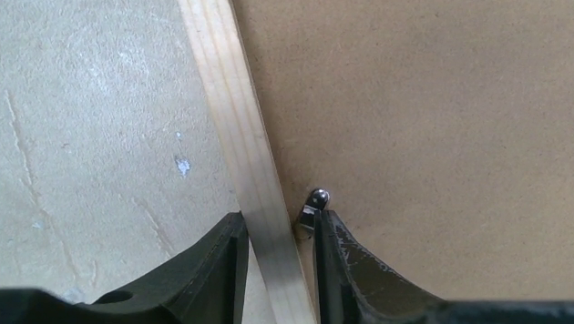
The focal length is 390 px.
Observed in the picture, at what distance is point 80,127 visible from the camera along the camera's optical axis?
146 mm

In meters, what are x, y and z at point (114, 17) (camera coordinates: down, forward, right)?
(-0.048, 0.131, -0.057)

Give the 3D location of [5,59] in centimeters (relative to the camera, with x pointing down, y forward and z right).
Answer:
(-3.5, 13.6, -9.6)

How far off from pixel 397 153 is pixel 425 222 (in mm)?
34

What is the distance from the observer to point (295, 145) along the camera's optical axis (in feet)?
0.469

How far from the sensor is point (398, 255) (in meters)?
0.164

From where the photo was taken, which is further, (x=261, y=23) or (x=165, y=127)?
(x=165, y=127)

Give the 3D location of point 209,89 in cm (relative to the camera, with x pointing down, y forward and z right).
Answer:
(-2.3, 12.7, -2.5)

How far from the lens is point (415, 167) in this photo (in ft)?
0.482

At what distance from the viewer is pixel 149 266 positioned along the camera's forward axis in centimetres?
17.1

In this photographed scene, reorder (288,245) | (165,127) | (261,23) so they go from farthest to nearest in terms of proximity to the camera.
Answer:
(165,127), (261,23), (288,245)

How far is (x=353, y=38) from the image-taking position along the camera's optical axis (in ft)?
0.419

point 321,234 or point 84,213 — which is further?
point 84,213

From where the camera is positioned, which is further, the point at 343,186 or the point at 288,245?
the point at 343,186

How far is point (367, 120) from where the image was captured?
139 mm

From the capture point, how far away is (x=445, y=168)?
0.148m

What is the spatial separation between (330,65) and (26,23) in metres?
0.102

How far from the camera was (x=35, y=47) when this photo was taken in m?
0.134

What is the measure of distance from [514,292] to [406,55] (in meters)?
0.122

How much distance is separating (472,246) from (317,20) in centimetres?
11.3

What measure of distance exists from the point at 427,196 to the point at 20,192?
0.159 meters

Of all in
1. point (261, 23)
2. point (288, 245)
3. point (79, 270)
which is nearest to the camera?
point (288, 245)

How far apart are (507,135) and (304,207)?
81 millimetres
